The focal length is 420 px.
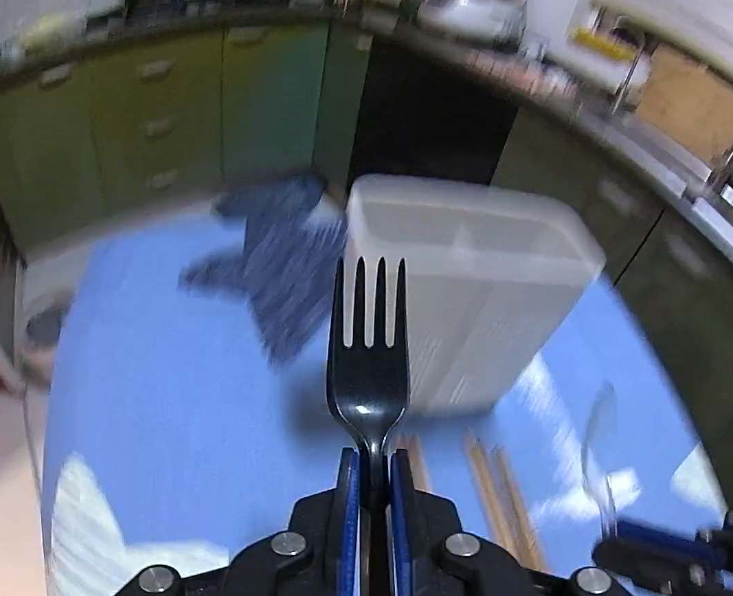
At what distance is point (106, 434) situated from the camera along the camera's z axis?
26.2 centimetres

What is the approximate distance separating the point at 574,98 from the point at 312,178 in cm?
122.5

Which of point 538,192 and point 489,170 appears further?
point 489,170

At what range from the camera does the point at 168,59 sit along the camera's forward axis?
1.13m

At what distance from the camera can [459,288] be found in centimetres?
21.7

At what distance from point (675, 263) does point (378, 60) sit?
1.04m

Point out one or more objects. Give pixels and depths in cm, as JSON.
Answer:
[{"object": "blue tablecloth", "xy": [156, 405], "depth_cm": 28.6}, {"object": "single black plastic fork", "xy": [370, 350], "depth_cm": 13.5}]

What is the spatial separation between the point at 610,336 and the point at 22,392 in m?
1.44

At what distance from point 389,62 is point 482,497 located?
1.26 metres

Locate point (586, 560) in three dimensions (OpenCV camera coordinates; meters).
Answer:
(0.170, 0.194, 0.244)

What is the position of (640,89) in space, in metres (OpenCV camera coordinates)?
(0.821, -0.679, 0.983)

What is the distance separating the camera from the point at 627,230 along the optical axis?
0.73 m

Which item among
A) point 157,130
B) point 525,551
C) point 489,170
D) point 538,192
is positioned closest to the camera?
point 525,551

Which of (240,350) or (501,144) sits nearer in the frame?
(240,350)

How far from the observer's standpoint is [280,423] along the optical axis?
29.4cm

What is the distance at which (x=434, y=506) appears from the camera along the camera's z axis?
0.09 m

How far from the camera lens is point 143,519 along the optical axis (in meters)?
0.23

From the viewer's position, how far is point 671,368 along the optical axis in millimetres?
705
